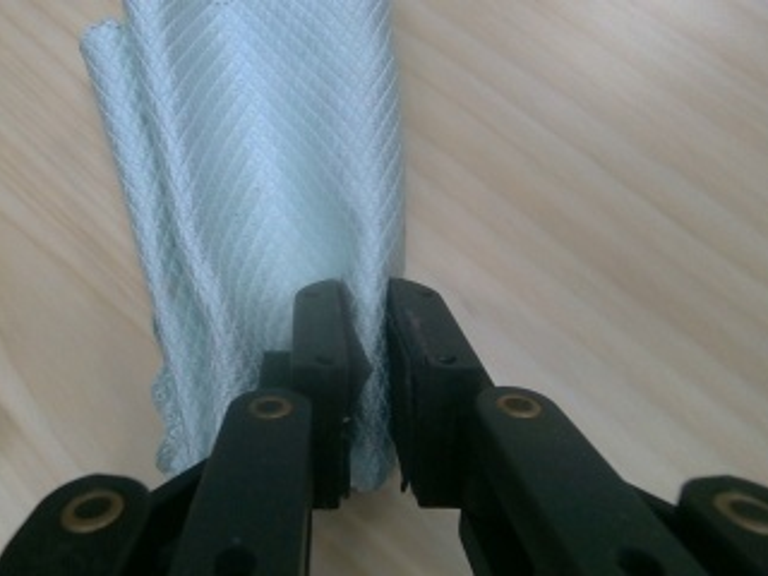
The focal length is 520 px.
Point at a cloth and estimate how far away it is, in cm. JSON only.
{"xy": [262, 154], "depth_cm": 11.2}
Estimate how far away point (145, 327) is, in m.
0.11
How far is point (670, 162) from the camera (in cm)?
12.8
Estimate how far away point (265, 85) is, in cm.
11.7
